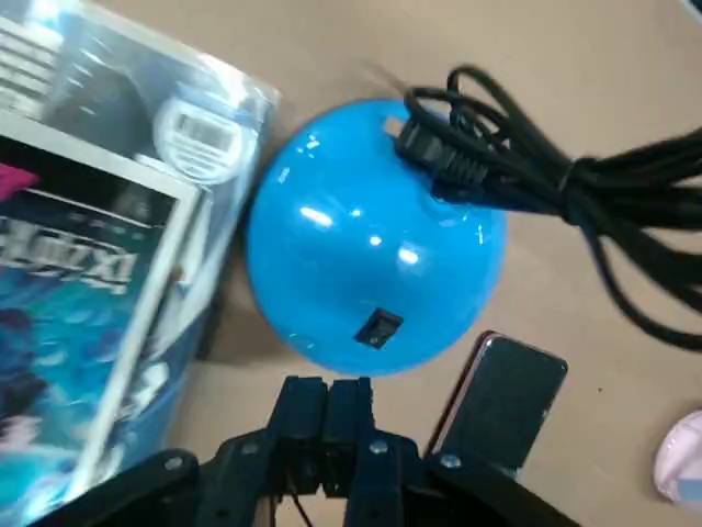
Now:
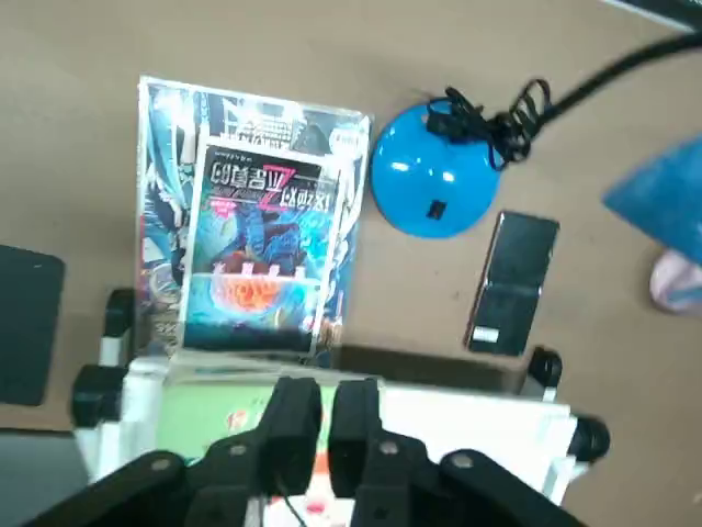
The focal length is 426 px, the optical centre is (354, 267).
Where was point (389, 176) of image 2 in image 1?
[290, 235]
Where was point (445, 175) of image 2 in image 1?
[404, 253]
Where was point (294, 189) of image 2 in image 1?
[27, 225]
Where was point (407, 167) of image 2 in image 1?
[332, 224]
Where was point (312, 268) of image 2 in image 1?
[60, 420]
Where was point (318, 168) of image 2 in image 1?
[115, 185]
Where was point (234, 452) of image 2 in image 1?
on the gripper
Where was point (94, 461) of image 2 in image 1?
out of view
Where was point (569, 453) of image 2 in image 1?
out of view
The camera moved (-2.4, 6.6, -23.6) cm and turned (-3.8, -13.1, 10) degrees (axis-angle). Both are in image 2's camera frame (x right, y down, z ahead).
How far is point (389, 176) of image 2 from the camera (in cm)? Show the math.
Match in image 1: (290, 235)
Lens distortion: small
Without the rotation = (290, 235) rotated by (3.8, 13.1, -10) degrees = (380, 210)
Shift in y = 210 - 176 = 34 px
Pixels from centre = 210 - 267 = -57 px
Depth = (focal length · move down - pixels from centre · move ahead) / shift = (426 · 6.6 - (-57) · (-23.6)) / 34 = (2811.6 - 1345.2) / 34 = 1466.4 / 34 = 43.1 cm
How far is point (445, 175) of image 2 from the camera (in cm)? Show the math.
Match in image 1: (404, 253)
Lens distortion: small
Without the rotation = (404, 253) rotated by (3.8, 13.1, -10) degrees = (501, 205)
Shift in x = 501 - 445 = 56 px
Pixels from centre = 501 - 354 = 147 px
Depth = (focal length · move right - pixels from centre · move ahead) / shift = (426 · (-2.4) - 147 · (-23.6)) / 56 = (-1022.4 - (-3469.2)) / 56 = 2446.8 / 56 = 43.7 cm
